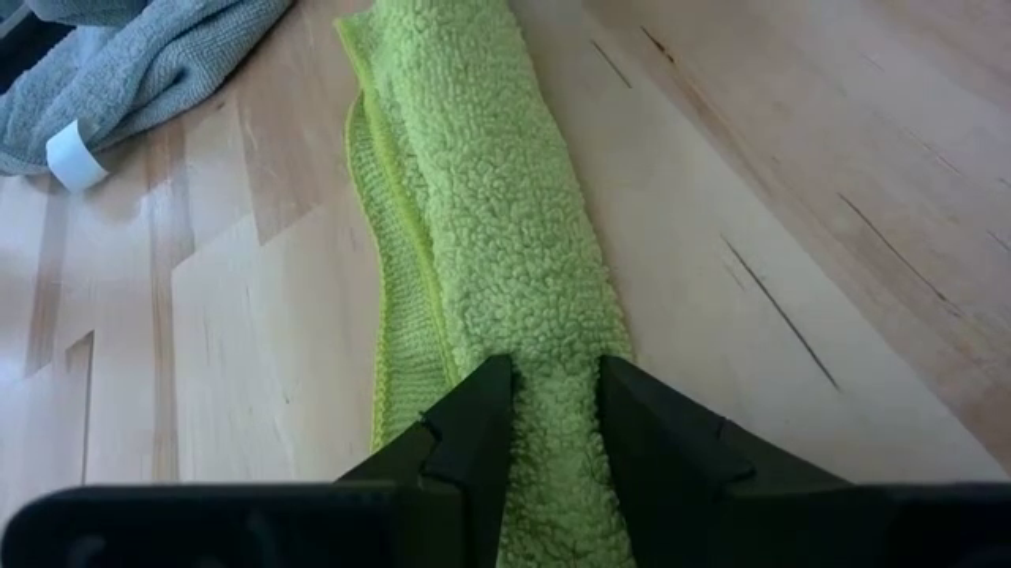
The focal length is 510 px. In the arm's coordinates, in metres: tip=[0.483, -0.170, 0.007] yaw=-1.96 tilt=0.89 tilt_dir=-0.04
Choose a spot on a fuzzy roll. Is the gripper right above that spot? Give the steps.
Fuzzy roll: at (506, 237)
Going straight down, the gripper lands at: (557, 377)
Gap right in the picture ≈ -0.004 m
Gap up in the picture ≈ 0.024 m
Picture right, in the arm's axes = (cos(yaw), sin(yaw)) = (cos(-1.96), sin(-1.96)) = (-0.379, -0.925)
Picture up, in the arm's axes = (-sin(yaw), cos(yaw)) = (0.925, -0.379)
Move = gap right * picture right + gap up * picture up = -0.004 * (-0.379, -0.925) + 0.024 * (0.925, -0.379) = (0.024, -0.005) m
New position = tip + move = (0.483, -0.170) + (0.024, -0.005) = (0.507, -0.175) m
Length of the move = sqrt(0.024^2 + (-0.005)^2) = 0.025 m
Lined up (within 0.02 m)? 0.025 >= 0.02, so no
